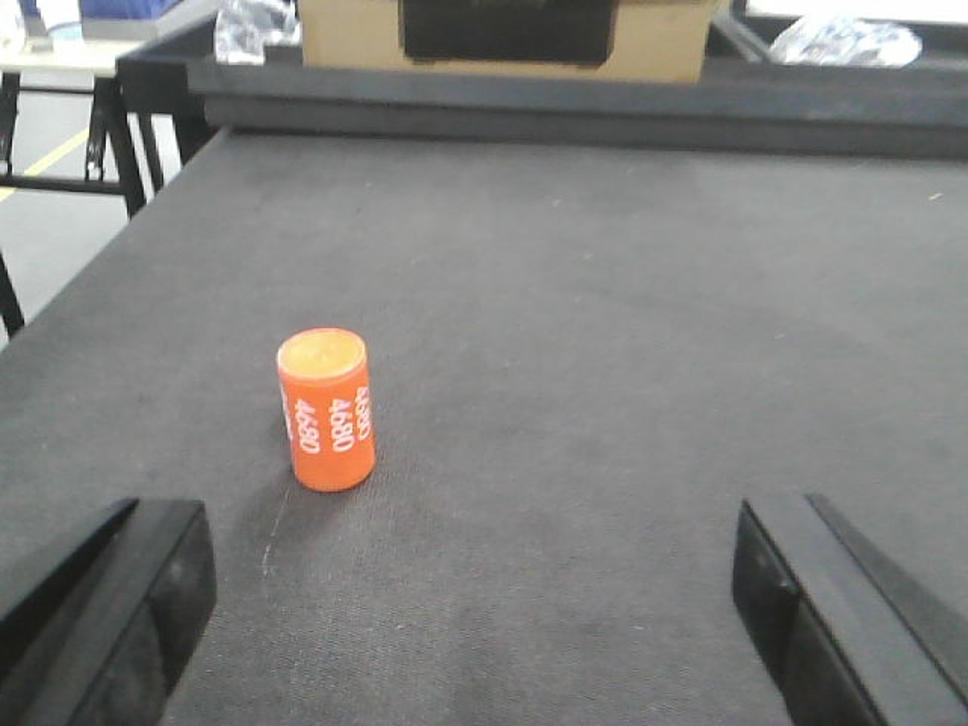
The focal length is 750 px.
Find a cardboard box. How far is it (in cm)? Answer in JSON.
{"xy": [654, 44], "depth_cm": 86.8}
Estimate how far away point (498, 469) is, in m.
0.44
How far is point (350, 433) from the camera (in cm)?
40.0
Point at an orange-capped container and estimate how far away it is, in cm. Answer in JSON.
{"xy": [324, 377], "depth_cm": 37.6}
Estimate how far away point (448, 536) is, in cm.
39.4
